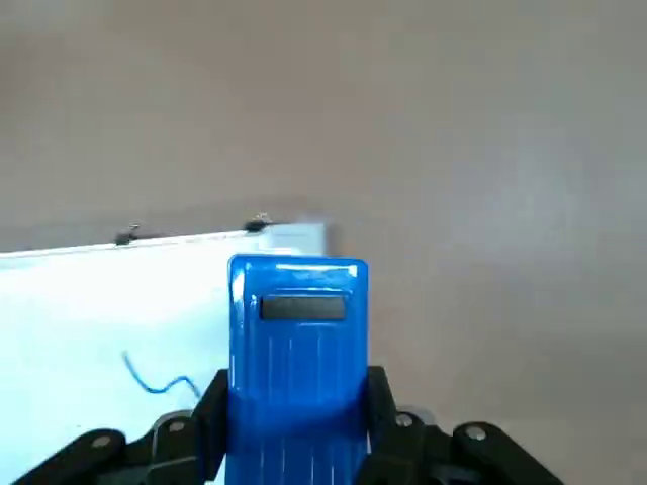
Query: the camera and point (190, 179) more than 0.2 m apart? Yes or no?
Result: Yes.
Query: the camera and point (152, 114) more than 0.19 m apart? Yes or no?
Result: Yes.
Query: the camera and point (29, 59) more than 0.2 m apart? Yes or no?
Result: Yes.
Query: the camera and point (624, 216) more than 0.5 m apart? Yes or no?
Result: No.
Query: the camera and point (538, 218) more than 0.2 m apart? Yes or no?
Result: Yes.
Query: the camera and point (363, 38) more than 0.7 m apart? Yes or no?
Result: No.
